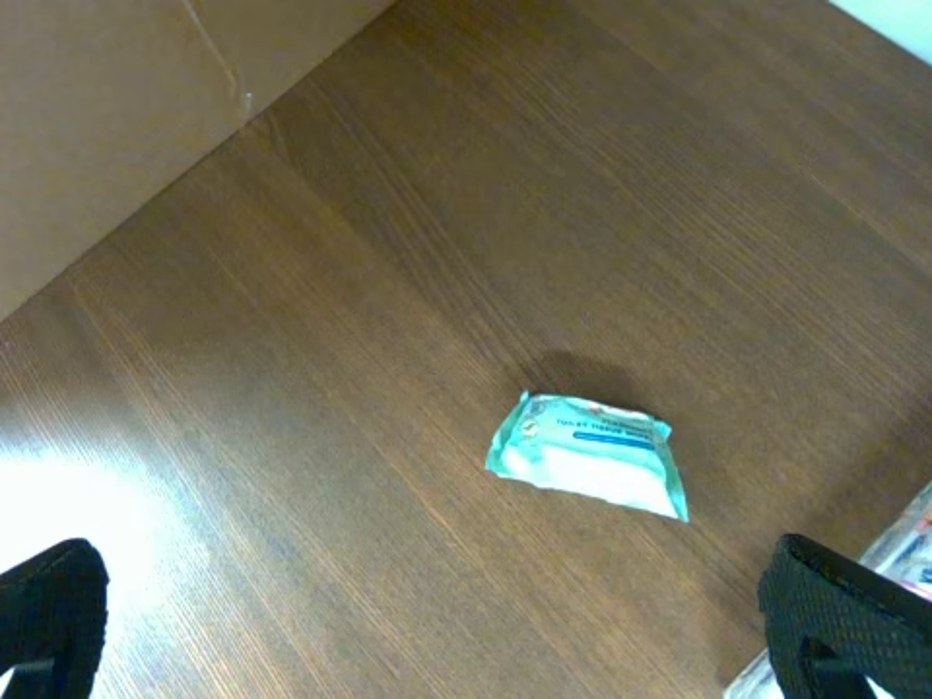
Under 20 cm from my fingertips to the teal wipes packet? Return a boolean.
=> False
